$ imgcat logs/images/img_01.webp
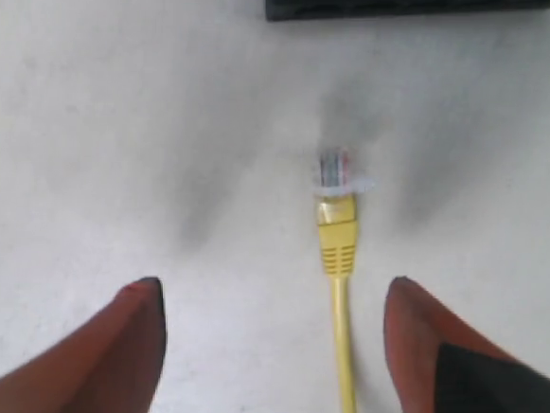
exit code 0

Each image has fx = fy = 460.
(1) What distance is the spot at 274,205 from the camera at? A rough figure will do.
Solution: Approx. 140 millimetres.
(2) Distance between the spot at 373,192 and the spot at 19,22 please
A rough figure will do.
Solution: Approx. 109 millimetres.
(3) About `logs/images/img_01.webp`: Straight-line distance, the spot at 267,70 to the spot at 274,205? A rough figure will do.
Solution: Approx. 40 millimetres.
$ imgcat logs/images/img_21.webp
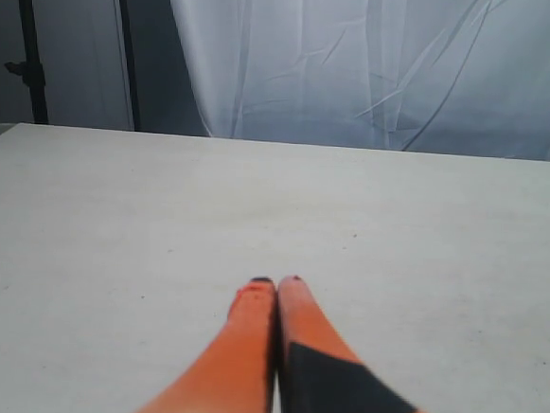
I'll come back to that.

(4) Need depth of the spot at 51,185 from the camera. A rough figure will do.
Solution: Approx. 547 millimetres.
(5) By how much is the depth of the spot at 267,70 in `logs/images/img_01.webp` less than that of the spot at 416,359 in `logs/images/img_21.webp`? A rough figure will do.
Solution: 228 millimetres.
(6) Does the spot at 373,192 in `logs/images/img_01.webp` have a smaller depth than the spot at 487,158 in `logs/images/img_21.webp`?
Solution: Yes.
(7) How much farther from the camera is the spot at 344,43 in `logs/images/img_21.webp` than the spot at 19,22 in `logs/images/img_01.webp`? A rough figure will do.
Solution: 566 millimetres.
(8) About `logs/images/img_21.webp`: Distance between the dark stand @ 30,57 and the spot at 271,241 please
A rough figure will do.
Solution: Approx. 517 millimetres.
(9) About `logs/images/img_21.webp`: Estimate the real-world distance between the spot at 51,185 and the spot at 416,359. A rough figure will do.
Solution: Approx. 437 millimetres.
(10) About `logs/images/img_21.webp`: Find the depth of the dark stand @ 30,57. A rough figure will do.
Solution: Approx. 714 millimetres.
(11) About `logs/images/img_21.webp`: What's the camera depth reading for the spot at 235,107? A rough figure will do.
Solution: Approx. 744 millimetres.
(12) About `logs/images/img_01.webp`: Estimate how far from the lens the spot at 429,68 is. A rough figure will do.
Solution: Approx. 134 millimetres.
